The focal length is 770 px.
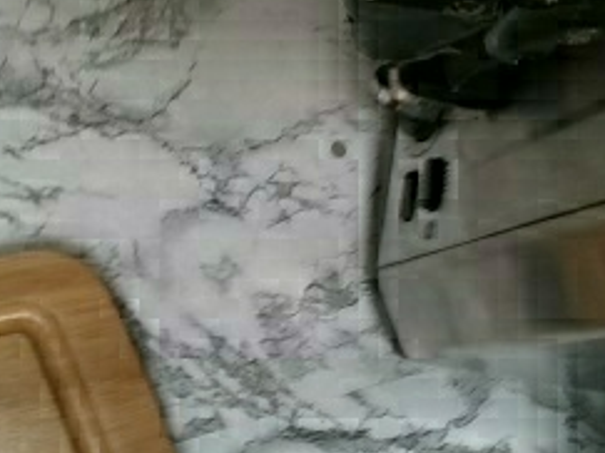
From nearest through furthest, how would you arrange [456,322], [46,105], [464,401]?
[456,322] < [46,105] < [464,401]

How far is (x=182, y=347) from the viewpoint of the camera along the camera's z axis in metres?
0.25

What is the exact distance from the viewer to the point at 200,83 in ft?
0.88

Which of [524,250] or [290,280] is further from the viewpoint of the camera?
[290,280]

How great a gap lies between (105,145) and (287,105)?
0.07 meters

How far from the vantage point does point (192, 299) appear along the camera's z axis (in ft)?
0.84

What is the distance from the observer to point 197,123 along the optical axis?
267 mm

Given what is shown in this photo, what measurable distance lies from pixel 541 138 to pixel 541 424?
0.483ft

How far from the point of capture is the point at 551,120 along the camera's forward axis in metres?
0.17

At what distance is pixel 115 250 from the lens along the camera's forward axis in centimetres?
25.1

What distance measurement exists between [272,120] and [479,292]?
0.11m

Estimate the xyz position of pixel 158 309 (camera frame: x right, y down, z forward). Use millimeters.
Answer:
(-47, 27, 252)

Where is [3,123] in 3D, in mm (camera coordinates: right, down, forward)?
(-96, -33, 247)

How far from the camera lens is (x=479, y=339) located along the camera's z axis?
202 mm

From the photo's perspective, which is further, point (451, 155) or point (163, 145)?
point (163, 145)

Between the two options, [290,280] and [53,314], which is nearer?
[53,314]

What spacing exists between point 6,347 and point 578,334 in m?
0.15

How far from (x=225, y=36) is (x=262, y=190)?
0.06 metres

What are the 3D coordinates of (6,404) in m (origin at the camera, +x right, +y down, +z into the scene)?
(-0.083, 0.050, 0.217)

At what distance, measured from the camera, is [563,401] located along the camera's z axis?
28.9cm

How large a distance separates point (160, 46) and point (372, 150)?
0.09m

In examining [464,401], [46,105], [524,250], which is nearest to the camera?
[524,250]

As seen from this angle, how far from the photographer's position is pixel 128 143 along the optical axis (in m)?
0.26
